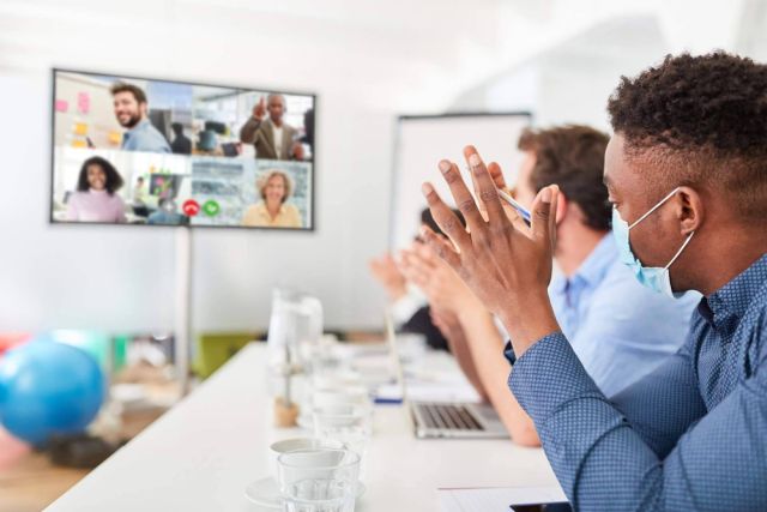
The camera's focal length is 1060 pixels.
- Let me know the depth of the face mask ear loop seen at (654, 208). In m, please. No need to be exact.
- 1.6 m
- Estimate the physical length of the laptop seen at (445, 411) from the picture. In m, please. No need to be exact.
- 0.3 m
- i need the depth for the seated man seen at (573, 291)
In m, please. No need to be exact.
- 2.2 m
